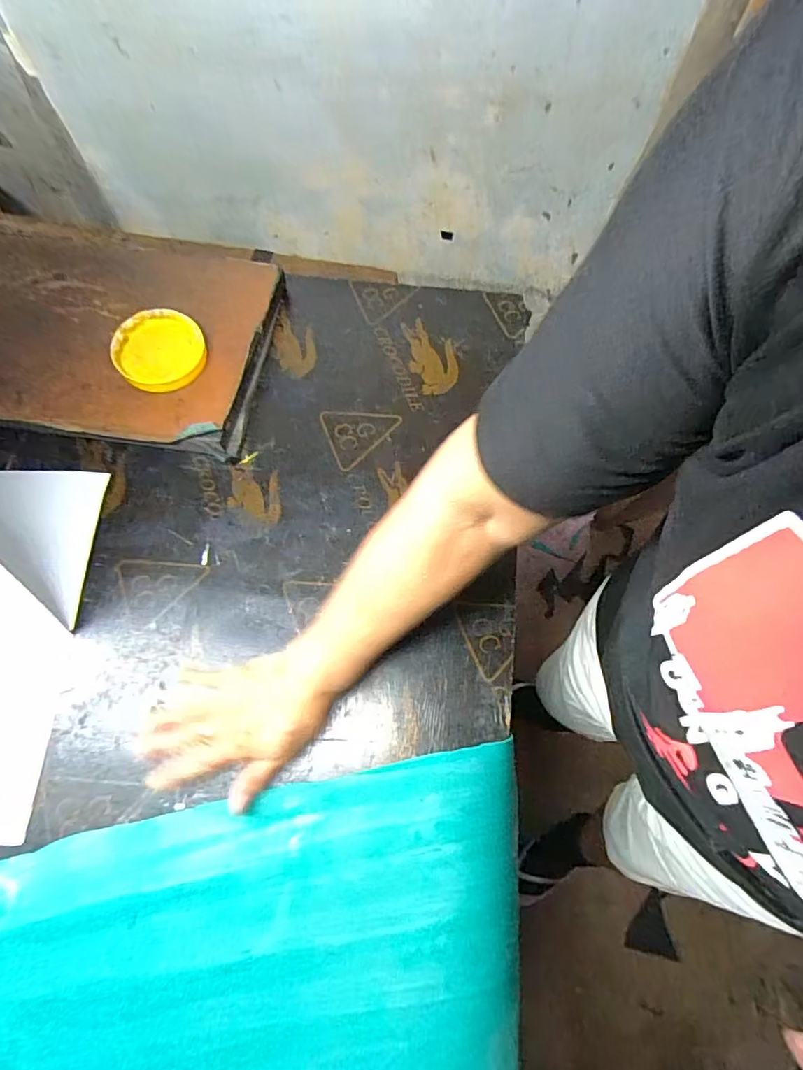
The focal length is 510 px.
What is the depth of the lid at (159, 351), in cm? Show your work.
Opposite edges: (109, 351), (207, 351)
Physical size ~ 10.6 cm
Size in the image = 207 - 109 = 98 px
Depth = focal length * physical size / size in the image = 510 * 10.6 / 98 = 55.2 cm
